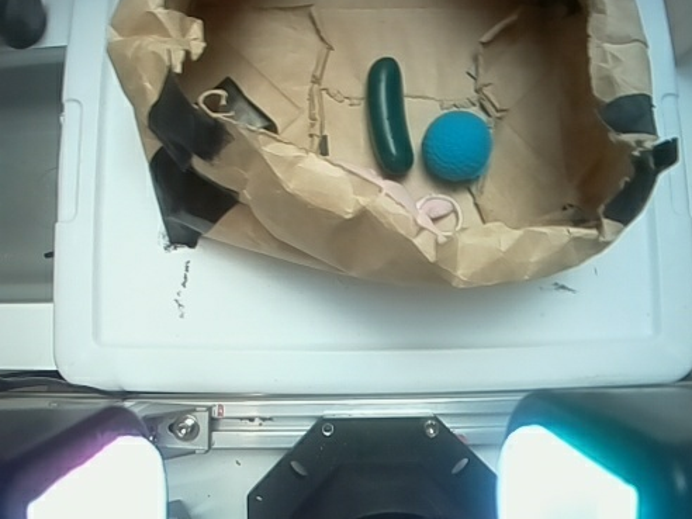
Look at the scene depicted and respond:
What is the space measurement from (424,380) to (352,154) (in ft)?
0.496

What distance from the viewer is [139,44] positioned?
198mm

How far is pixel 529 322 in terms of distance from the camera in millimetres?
294

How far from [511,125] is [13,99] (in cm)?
35.5

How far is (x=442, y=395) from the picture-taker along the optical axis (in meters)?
0.291

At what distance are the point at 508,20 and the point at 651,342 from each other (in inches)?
9.05

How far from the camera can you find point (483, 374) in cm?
29.1

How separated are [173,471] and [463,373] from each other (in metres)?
0.195

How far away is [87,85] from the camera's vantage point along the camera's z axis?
0.309 metres

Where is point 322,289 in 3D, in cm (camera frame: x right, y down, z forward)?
(-1.5, 1.9, 29.6)

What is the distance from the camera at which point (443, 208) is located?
0.300 m

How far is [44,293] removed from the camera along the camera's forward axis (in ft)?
0.977

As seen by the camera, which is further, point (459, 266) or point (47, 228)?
point (47, 228)

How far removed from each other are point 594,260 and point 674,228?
0.197ft

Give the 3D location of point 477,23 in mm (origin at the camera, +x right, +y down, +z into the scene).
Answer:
(89, -160, 316)

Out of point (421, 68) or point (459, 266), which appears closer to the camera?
point (459, 266)

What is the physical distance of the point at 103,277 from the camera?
0.970 feet

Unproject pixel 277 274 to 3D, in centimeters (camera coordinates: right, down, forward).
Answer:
(-4.3, 1.0, 29.7)

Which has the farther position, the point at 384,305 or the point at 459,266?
the point at 384,305

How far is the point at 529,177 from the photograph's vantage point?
306mm

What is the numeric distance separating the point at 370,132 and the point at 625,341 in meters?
0.208
